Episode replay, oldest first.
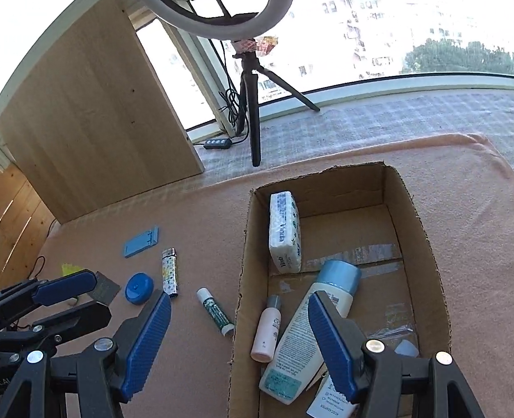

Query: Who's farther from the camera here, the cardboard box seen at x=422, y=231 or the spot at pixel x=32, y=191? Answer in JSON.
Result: {"result": "spot at pixel x=32, y=191"}
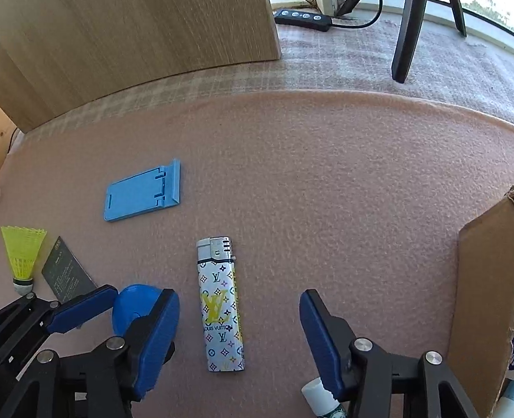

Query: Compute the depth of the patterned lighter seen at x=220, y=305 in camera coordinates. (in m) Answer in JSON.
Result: {"result_m": 0.137}
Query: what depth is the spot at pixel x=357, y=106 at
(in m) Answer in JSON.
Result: {"result_m": 0.176}
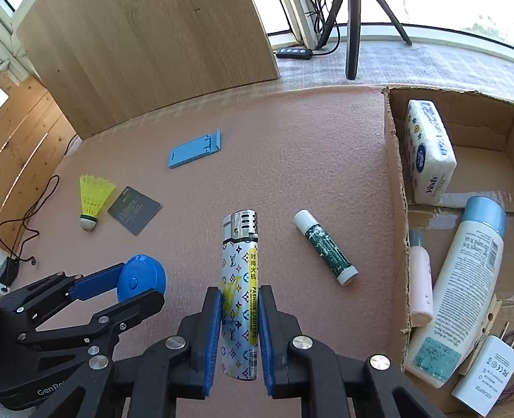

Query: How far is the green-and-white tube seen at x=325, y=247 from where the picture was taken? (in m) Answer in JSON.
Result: {"result_m": 0.187}
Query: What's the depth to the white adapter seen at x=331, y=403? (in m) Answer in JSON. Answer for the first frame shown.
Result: {"result_m": 0.152}
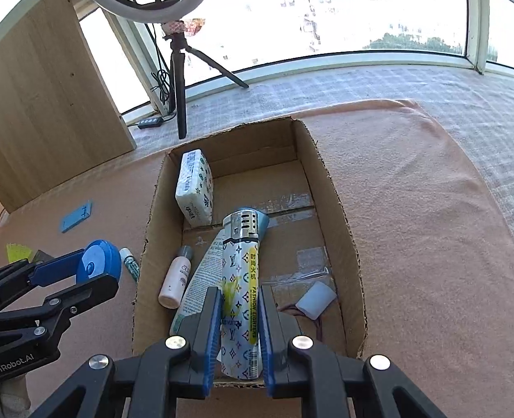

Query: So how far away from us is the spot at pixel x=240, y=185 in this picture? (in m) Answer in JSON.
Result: {"result_m": 0.318}
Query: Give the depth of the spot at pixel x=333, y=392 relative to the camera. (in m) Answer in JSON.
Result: {"result_m": 0.052}
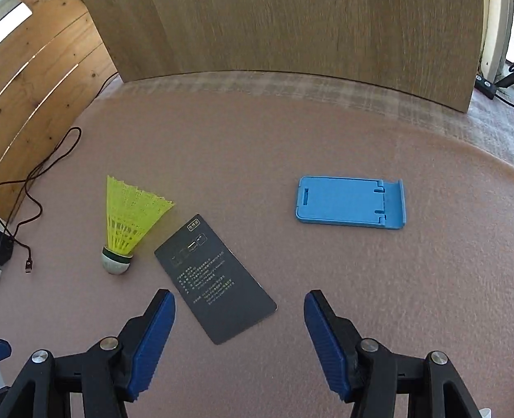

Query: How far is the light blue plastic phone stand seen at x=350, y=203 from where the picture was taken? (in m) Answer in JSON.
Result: {"result_m": 0.169}
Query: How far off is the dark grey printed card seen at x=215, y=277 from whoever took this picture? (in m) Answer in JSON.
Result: {"result_m": 0.173}
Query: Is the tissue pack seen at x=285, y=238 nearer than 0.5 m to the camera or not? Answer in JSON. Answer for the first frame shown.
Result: {"result": true}
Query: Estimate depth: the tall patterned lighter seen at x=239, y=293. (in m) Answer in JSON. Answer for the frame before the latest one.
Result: {"result_m": 0.110}
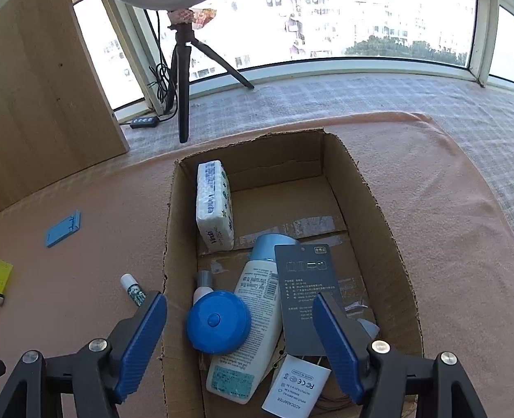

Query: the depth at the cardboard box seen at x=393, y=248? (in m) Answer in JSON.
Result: {"result_m": 0.167}
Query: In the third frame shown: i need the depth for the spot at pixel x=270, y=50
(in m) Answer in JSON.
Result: {"result_m": 0.334}
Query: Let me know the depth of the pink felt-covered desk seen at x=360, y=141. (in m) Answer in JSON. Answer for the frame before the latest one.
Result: {"result_m": 0.197}
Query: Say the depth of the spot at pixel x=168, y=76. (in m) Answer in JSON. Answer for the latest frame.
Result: {"result_m": 0.407}
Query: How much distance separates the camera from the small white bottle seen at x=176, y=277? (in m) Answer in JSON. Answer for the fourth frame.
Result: {"result_m": 0.220}
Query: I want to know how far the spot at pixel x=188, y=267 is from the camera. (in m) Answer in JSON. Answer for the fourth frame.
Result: {"result_m": 0.240}
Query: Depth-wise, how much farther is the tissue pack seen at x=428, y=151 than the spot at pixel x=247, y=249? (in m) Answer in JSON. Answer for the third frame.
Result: {"result_m": 0.028}
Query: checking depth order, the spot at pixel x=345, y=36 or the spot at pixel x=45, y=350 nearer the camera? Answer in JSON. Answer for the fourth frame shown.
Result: {"result": "spot at pixel x=45, y=350"}
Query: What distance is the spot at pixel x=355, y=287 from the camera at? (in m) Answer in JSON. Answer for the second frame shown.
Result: {"result_m": 0.133}
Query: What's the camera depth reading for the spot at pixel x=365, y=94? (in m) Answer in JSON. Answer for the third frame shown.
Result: {"result_m": 0.285}
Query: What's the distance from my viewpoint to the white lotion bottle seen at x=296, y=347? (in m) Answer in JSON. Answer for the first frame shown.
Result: {"result_m": 0.193}
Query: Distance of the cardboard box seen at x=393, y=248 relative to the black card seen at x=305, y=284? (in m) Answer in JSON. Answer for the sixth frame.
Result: {"result_m": 0.074}
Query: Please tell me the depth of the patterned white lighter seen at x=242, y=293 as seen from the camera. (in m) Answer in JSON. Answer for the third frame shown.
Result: {"result_m": 0.110}
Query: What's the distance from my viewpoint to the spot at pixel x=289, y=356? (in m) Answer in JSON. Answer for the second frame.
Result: {"result_m": 0.127}
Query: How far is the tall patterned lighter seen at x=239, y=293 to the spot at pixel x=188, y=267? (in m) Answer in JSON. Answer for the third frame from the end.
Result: {"result_m": 0.144}
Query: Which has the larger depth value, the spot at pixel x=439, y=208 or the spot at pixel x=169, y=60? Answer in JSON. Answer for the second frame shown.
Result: {"result": "spot at pixel x=169, y=60"}
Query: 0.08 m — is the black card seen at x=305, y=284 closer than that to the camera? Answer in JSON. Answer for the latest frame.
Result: {"result": false}
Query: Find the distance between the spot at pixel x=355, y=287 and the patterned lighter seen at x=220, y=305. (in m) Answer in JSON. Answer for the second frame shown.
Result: {"result_m": 0.079}
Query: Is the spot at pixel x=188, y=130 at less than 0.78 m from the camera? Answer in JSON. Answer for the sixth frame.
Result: {"result": true}
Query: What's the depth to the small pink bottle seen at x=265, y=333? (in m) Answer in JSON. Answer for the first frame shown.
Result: {"result_m": 0.210}
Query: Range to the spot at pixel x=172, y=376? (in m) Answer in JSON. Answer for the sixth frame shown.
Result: {"result_m": 0.136}
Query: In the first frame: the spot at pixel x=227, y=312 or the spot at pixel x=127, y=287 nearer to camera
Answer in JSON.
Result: {"result": "spot at pixel x=227, y=312"}
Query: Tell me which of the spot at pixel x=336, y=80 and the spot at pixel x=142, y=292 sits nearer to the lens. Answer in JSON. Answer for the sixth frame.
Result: {"result": "spot at pixel x=142, y=292"}
